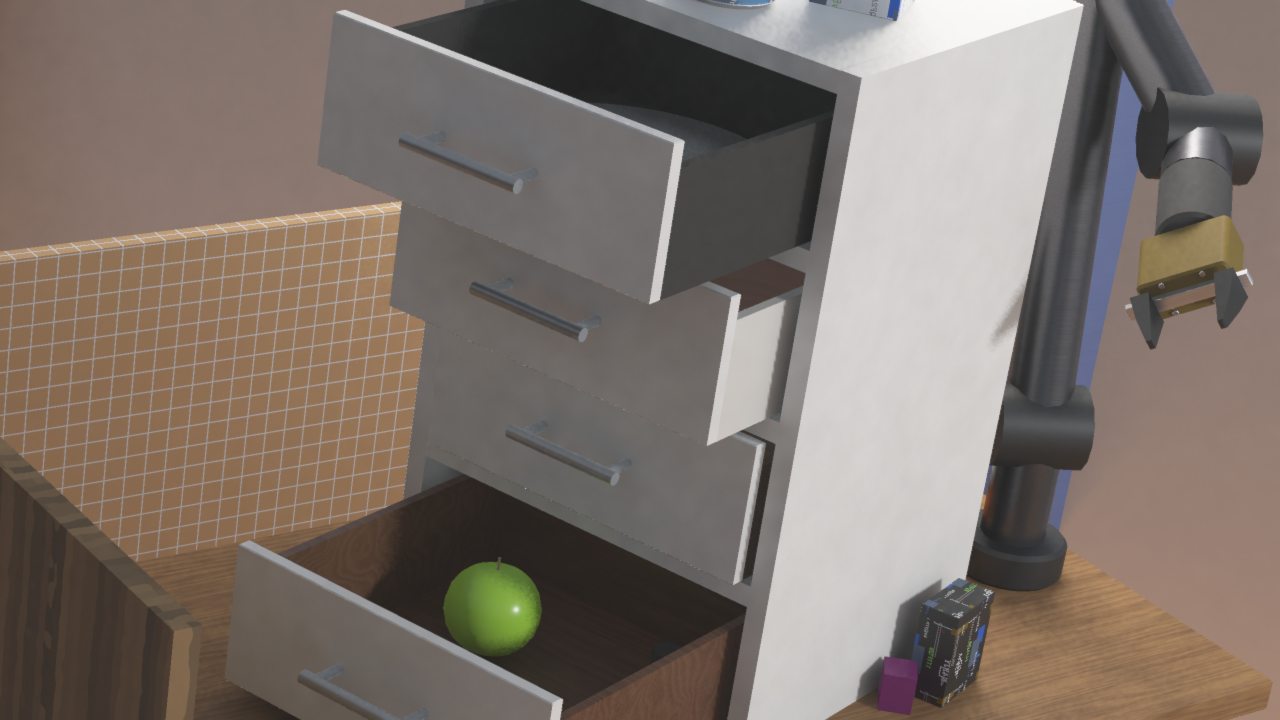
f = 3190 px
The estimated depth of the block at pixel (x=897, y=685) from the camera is 8.4ft.
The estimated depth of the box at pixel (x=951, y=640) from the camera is 8.4ft.
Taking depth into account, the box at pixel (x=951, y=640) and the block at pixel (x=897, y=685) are 0.2ft apart.
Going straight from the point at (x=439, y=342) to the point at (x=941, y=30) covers 1.6ft.
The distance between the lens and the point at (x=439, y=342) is 8.3ft.
